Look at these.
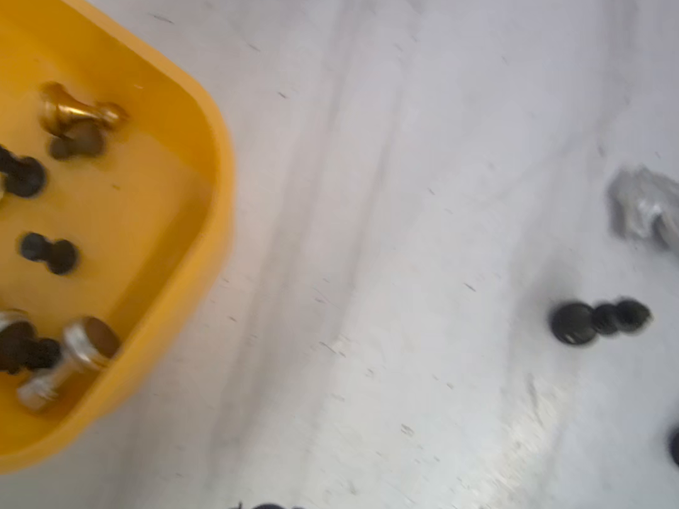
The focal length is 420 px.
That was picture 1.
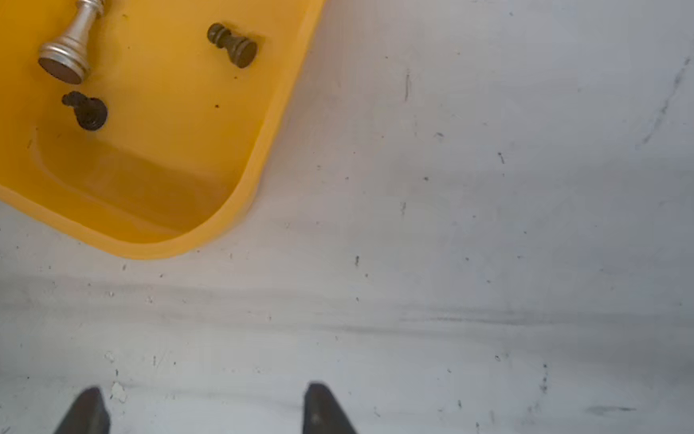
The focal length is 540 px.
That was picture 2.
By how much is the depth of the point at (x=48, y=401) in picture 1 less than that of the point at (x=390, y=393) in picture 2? 9.3 cm.
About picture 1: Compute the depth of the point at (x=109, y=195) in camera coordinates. 20.1 cm.
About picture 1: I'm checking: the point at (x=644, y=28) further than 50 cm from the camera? No.
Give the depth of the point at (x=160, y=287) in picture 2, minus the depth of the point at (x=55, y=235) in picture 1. 7.0 cm.
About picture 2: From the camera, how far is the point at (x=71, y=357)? 25.7 cm.
